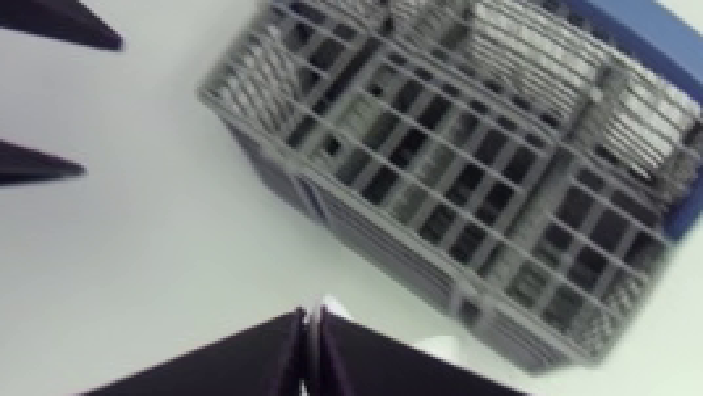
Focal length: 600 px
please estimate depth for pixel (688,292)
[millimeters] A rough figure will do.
328 mm from the camera.
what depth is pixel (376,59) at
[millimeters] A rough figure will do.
269 mm.
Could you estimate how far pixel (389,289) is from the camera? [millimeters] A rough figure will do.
Depth: 353 mm.
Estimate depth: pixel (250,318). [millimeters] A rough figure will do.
Its depth is about 356 mm.
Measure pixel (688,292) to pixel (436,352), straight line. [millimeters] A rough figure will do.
About 164 mm, straight-line.
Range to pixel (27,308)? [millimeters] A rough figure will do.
Roughly 375 mm from the viewpoint.
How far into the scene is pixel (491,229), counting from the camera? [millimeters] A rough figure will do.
235 mm from the camera.
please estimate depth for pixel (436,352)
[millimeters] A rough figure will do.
335 mm, roughly.
